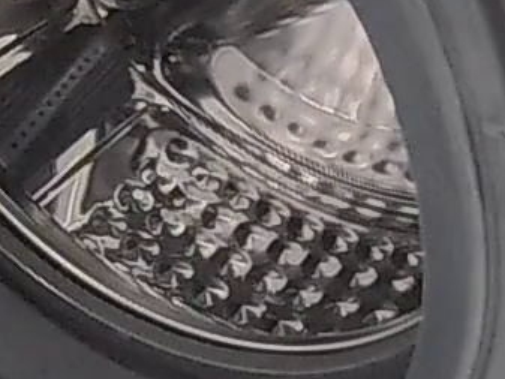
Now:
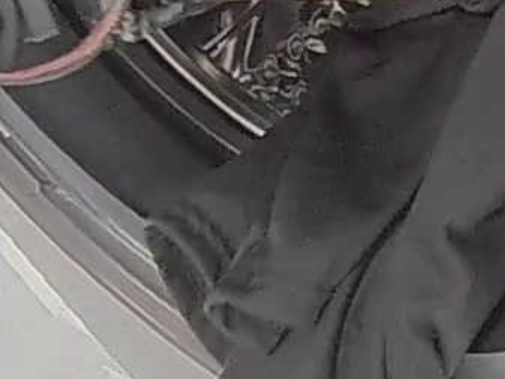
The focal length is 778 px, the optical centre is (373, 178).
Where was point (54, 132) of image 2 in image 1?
out of view
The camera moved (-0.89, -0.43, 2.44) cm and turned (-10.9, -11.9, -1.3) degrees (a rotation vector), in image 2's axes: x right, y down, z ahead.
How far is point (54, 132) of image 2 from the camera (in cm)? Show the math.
Match in image 1: out of view, so can't triangulate
Depth ≈ 31.9 cm
